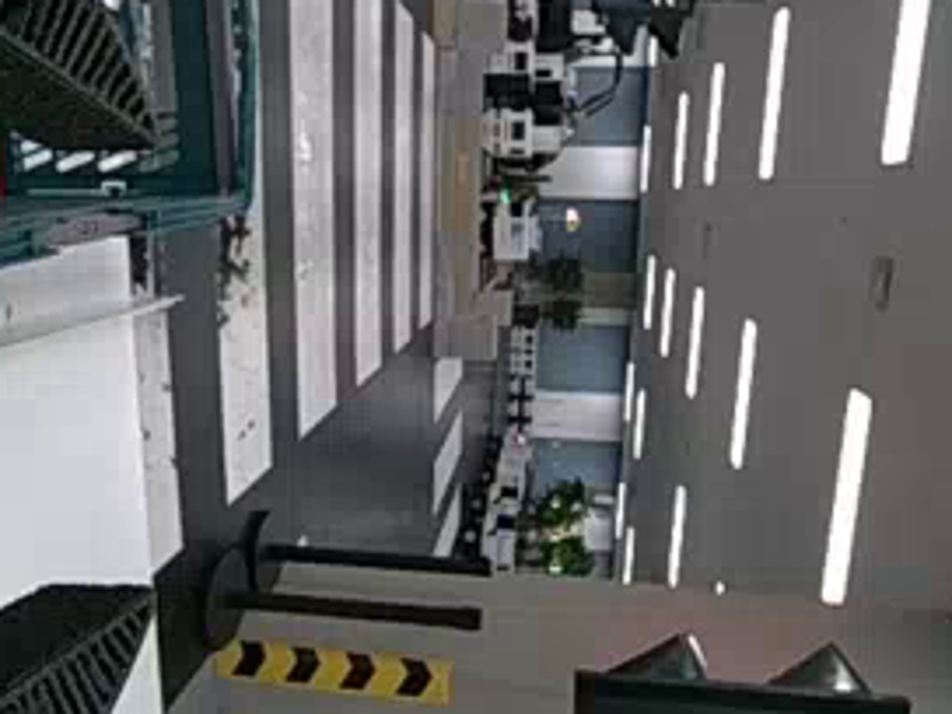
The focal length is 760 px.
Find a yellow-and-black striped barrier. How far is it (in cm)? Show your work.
Position in the image: (313, 670)
Edges: (218, 657), (451, 685)
Apparent size = √((451 − 218)² + (685 − 657)²) = 235 px
Physical size ≈ 78.7 cm
Distance from the camera = focal length × physical size ÷ apparent size = 760 × 78.7 ÷ 235 = 254.5 cm
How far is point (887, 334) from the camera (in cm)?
366.9
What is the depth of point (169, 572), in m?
2.206
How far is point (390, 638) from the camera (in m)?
2.643
